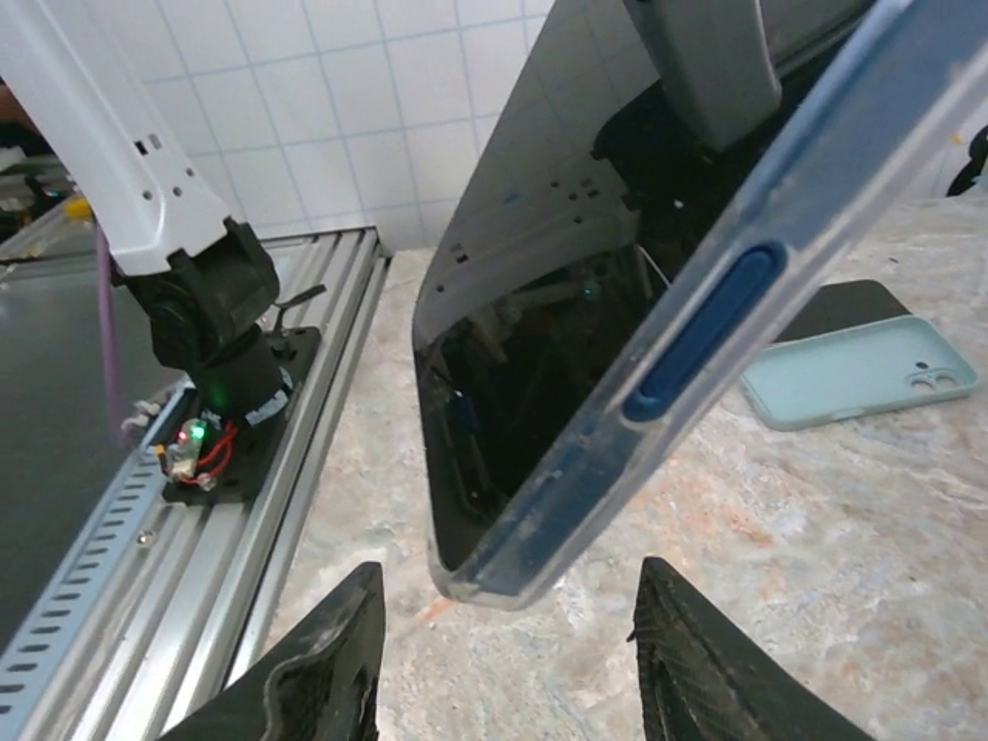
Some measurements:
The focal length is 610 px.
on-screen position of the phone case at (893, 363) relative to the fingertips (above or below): above
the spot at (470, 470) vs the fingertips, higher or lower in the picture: higher
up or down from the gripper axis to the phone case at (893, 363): down
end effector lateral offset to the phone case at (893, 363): 27.7cm to the right
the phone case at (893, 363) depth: 43.2cm
